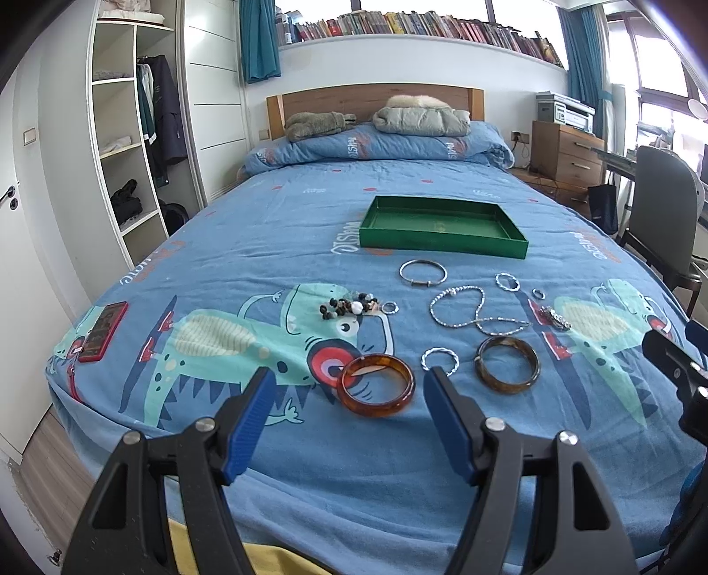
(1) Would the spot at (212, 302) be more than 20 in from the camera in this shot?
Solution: No
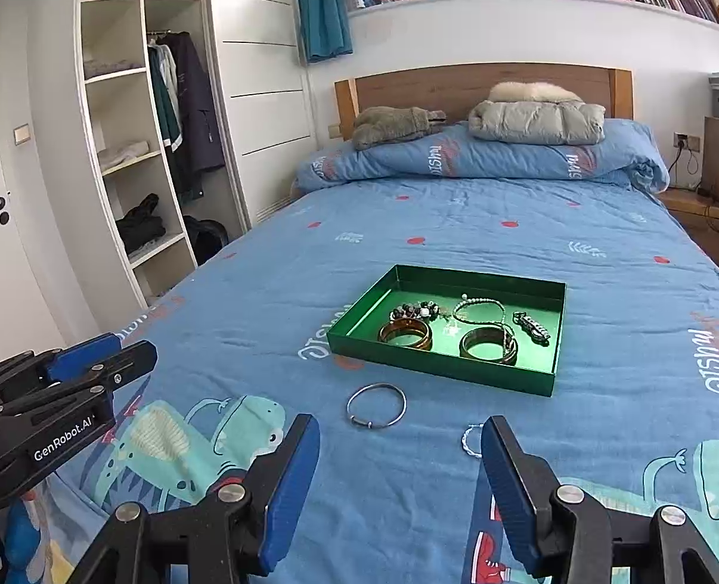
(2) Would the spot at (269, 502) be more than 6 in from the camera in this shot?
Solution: No
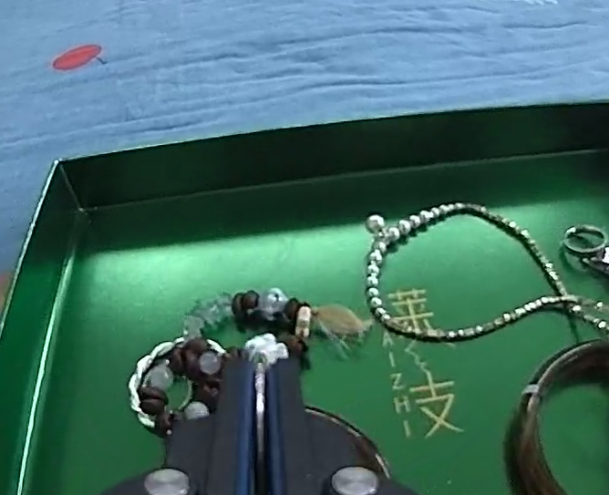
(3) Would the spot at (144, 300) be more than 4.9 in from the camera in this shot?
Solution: Yes
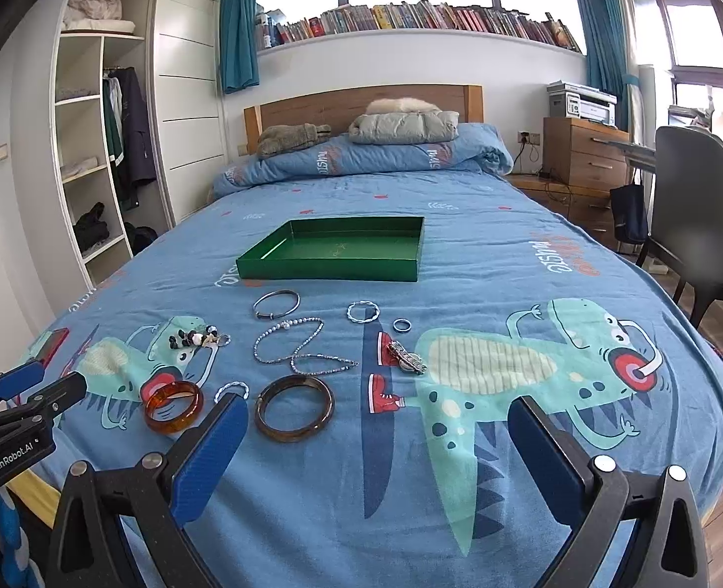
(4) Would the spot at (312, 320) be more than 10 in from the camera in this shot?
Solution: Yes
